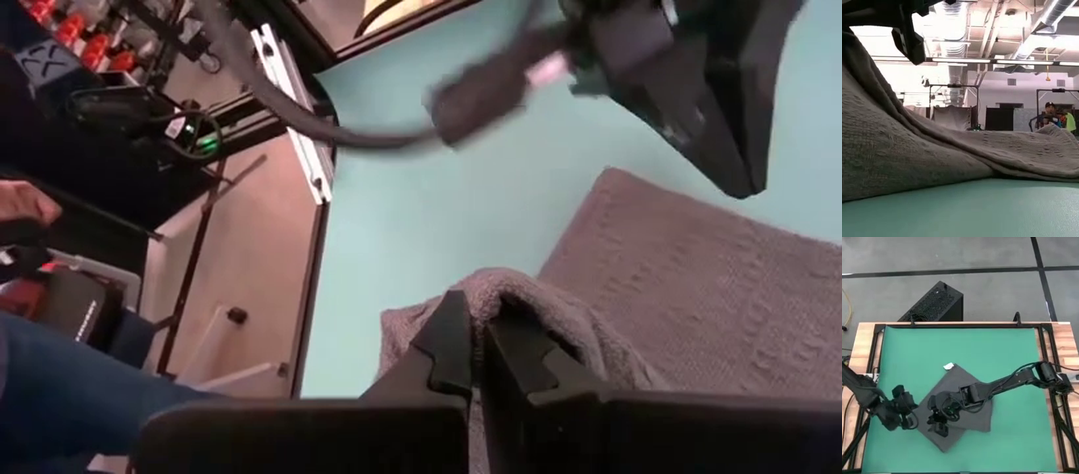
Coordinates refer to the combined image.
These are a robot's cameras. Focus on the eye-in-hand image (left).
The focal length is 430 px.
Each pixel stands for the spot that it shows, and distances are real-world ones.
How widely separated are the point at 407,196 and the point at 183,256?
6.448 feet

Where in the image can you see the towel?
(517,292)

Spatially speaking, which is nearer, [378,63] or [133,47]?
[378,63]

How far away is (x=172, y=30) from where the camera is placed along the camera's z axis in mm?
2836

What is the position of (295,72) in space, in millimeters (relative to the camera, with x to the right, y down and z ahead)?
(-110, -143, 365)

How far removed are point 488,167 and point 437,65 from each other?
11.0 cm

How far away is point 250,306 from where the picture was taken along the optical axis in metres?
1.577

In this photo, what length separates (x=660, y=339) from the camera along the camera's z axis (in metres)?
0.218

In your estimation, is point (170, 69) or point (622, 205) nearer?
point (622, 205)

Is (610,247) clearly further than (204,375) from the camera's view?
No

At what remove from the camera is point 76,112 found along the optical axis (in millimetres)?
380

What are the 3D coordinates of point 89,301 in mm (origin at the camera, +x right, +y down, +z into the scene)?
(-782, 147, 990)

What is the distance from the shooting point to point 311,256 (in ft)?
1.184

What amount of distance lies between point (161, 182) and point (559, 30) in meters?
2.245

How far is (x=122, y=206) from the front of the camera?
2.028 m

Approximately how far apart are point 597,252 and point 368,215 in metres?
0.180

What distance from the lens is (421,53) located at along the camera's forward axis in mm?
353

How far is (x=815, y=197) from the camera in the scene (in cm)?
20.9
